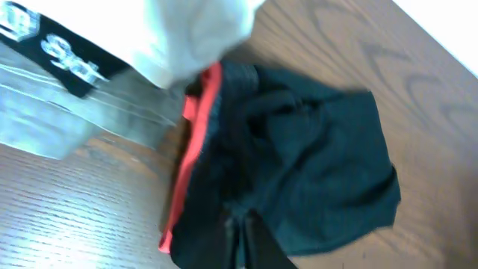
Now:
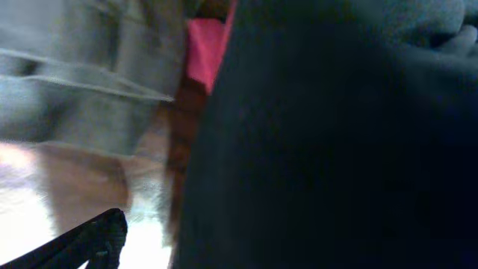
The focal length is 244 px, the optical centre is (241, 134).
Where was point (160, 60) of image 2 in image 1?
[172, 109]
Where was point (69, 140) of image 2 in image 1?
[131, 138]
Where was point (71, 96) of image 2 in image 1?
[137, 120]
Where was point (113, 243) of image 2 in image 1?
on the gripper
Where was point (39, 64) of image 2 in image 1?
[133, 107]
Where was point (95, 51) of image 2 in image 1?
[151, 104]
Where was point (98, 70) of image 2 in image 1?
[150, 111]
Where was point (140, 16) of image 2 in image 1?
[168, 94]
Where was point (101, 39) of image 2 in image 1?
[154, 100]
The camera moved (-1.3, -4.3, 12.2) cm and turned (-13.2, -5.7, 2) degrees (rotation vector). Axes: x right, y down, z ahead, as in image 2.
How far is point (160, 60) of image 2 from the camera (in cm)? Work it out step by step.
Match in image 1: (172, 109)
Lens distortion: small
With the camera's turn undone = (172, 109) rotated by (13.2, 5.7, -2) degrees = (193, 53)
Disparity in x = 193 − 160 = 33 px
Pixels from centre = 193 − 241 = -48 px
Depth = (focal length × move right − pixels from centre × move ahead) / disparity = (244 × (-1.3) − (-48) × 12.2) / 33 = (-317.2 − (-585.6)) / 33 = 268.4 / 33 = 8.1 cm
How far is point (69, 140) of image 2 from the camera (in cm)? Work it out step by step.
Match in image 1: (131, 138)
Lens distortion: small
With the camera's turn undone = (131, 138) rotated by (13.2, 5.7, -2) degrees = (156, 85)
Disparity in x = 156 − 69 = 87 px
Pixels from centre = 156 − 241 = -85 px
Depth = (focal length × move right − pixels from centre × move ahead) / disparity = (244 × (-1.3) − (-85) × 12.2) / 87 = (-317.2 − (-1037)) / 87 = 719.8 / 87 = 8.3 cm
